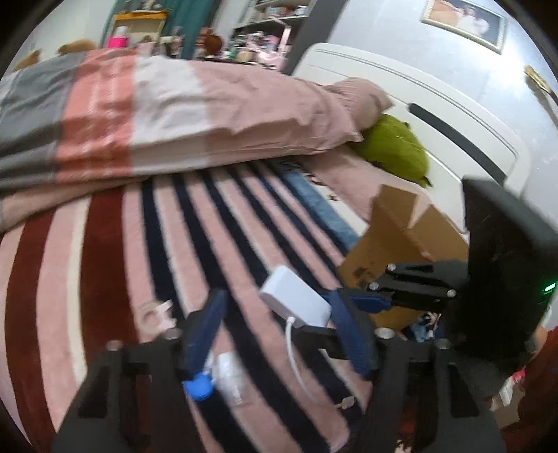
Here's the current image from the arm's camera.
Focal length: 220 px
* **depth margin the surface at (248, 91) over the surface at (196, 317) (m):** 0.343
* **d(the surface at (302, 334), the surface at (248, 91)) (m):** 0.526
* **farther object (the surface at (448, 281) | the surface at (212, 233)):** surface at (212, 233)
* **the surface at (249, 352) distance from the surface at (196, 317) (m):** 0.156
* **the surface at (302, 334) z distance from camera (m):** 0.131
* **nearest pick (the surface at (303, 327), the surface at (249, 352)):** surface at (303, 327)
